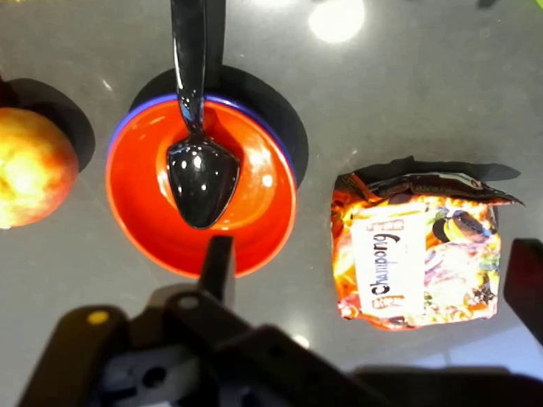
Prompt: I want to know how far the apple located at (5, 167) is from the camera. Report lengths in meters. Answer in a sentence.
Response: Seen from the camera, the apple located at (5, 167) lies at a depth of 0.337 meters.

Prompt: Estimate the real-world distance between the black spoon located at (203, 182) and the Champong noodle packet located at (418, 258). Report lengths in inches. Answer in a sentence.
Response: In the real scene, the black spoon located at (203, 182) and the Champong noodle packet located at (418, 258) are separated by 6.9 inches, point to point.

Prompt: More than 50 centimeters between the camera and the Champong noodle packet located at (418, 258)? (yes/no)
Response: no

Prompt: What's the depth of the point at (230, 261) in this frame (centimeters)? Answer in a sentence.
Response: In this image, the depth of the point at (230, 261) is roughly 13.8 centimeters.

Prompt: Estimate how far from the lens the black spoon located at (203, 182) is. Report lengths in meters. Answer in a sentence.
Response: The estimated depth of the black spoon located at (203, 182) from the camera is 0.371 meters.

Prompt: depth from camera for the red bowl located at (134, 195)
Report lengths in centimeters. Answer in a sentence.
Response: The red bowl located at (134, 195) is at a depth of 39.1 centimeters.

